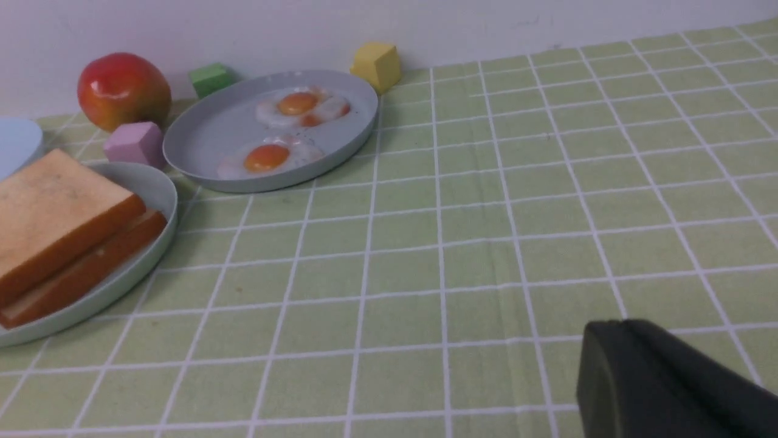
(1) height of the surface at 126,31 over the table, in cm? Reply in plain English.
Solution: Its height is 7.3 cm.
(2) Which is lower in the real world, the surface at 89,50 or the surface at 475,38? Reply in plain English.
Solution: The surface at 475,38 is lower.
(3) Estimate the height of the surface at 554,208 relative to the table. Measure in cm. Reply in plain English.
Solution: It's 0.0 cm up.
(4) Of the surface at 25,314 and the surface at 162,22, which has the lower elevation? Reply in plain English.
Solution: The surface at 25,314 is lower.
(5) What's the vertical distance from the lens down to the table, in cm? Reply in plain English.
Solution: The camera is at 23.8 cm.
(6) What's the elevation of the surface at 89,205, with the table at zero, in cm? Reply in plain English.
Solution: Its height is 4.4 cm.
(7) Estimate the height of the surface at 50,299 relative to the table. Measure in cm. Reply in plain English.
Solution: Its height is 1.7 cm.
